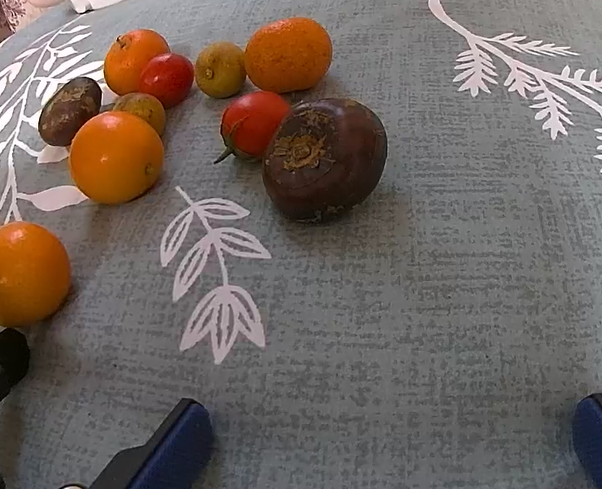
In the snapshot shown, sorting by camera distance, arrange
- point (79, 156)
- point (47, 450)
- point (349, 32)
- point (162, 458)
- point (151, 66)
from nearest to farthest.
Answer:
point (162, 458) < point (47, 450) < point (79, 156) < point (151, 66) < point (349, 32)

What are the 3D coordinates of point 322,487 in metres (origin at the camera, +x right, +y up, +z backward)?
(0.003, -0.058, -0.096)

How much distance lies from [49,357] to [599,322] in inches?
7.06

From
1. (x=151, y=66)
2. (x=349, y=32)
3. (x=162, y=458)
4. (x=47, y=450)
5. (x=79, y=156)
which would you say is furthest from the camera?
(x=349, y=32)

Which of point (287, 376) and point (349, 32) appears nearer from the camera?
point (287, 376)

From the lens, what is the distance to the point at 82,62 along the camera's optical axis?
0.927 ft

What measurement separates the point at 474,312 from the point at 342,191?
5.4cm

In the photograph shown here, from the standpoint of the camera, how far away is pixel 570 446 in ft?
0.287

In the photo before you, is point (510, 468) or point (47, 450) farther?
point (47, 450)

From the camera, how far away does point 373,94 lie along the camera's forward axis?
7.45 inches

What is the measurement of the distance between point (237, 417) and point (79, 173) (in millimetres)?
113

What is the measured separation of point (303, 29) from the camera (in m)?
0.179

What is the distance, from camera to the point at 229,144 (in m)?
0.168

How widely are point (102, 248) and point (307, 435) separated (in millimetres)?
108

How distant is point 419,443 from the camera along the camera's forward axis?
98 mm

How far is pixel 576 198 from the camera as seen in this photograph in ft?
0.439

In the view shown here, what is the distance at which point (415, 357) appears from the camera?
0.371ft

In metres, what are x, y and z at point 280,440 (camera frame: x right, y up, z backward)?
(-0.007, -0.050, -0.107)

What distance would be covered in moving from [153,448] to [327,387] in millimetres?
48

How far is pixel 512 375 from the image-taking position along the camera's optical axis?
10.3cm

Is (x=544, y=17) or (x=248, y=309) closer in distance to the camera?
(x=248, y=309)

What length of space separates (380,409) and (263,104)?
0.116 metres

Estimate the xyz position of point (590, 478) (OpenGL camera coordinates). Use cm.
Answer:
(6.9, -5.8, -8.0)
